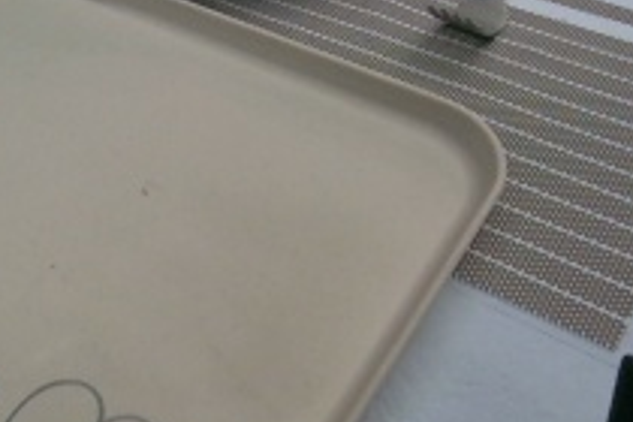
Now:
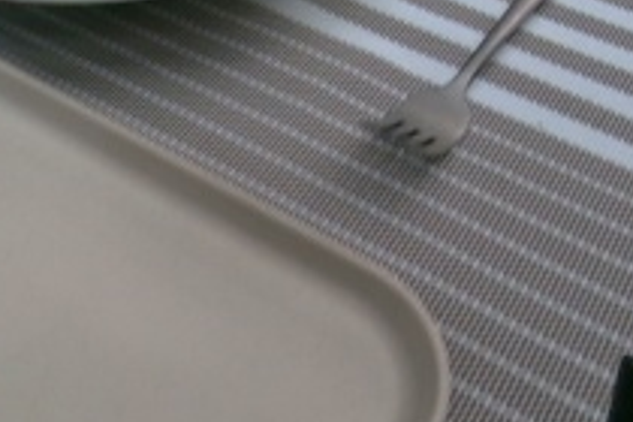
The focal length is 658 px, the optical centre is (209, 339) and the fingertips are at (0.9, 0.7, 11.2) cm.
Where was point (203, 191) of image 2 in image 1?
[307, 61]
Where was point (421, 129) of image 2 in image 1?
[470, 23]
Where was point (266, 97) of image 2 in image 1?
[350, 11]
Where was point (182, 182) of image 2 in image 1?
[297, 62]
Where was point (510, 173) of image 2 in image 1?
[542, 51]
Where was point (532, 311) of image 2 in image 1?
[564, 135]
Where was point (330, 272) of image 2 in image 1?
[412, 111]
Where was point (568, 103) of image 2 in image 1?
[584, 3]
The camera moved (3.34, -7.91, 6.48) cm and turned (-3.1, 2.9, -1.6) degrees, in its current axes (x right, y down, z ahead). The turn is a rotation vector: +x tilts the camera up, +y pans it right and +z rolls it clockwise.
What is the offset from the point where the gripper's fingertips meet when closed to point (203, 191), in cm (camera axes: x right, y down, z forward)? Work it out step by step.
Same point in image 1: (307, 61)
Lens distortion: small
With the camera's turn undone = (307, 61) rotated by (3.1, -2.9, 1.6) degrees = (284, 23)
Parallax in y = 23 - 191 = -168 px
Pixels from centre = 23 - 339 = -316 px
Depth = (focal length × move down - pixels from centre × move ahead) / parallax = (658 × (-7.91) - (-316) × 6.48) / (-168) = (-5204.78 - (-2047.68)) / (-168) = -3157.1 / (-168) = 18.8 cm
Right of the camera = (x - centre x) × depth / focal length = (203 - 209) × 18.8 / 658 = -0.2 cm
Down from the camera = (y - centre y) × depth / focal length = (191 - 339) × 18.8 / 658 = -4.2 cm
Offset = (right, down, depth) - fingertips = (-0.2, -4.2, 18.8) - (0.9, 0.7, 11.2) = (-1.1, -4.9, 7.6) cm
Is that point where the fingertips would close? no
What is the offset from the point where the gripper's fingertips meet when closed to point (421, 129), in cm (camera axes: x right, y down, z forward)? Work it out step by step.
Same point in image 1: (470, 23)
Lens distortion: small
With the camera's turn undone = (470, 23) rotated by (3.1, -2.9, 1.6) degrees = (448, -8)
Parallax in y = -8 - 129 = -137 px
Pixels from centre = -8 - 339 = -347 px
Depth = (focal length × move down - pixels from centre × move ahead) / parallax = (658 × (-7.91) - (-347) × 6.48) / (-137) = (-5204.78 - (-2248.56)) / (-137) = -2956.22 / (-137) = 21.6 cm
Right of the camera = (x - centre x) × depth / focal length = (421 - 209) × 21.6 / 658 = 7.0 cm
Down from the camera = (y - centre y) × depth / focal length = (129 - 339) × 21.6 / 658 = -6.9 cm
Offset = (right, down, depth) - fingertips = (7.0, -6.9, 21.6) - (0.9, 0.7, 11.2) = (6.1, -7.6, 10.4) cm
Is that point where the fingertips would close? no
